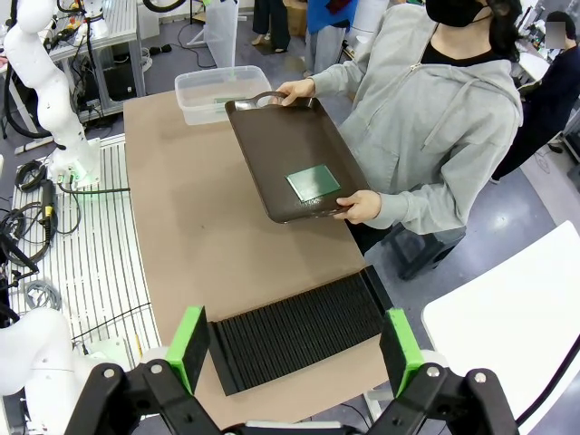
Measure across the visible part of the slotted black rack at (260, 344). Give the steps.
Real size ≈ 17.6 cm
Edges: (290, 297), (313, 363)
Size in pixels = √((313 − 290)² + (363 − 297)²) = 70 px
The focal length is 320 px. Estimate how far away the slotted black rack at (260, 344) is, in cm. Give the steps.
Depth = focal length × real size ÷ size in pixels = 320 × 17.6 ÷ 70 = 80.5 cm
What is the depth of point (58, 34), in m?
1.422
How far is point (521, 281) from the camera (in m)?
0.976
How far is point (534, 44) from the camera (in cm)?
295.6
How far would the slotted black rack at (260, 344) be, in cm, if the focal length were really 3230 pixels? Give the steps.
Depth = focal length × real size ÷ size in pixels = 3230 × 17.6 ÷ 70 = 812.1 cm
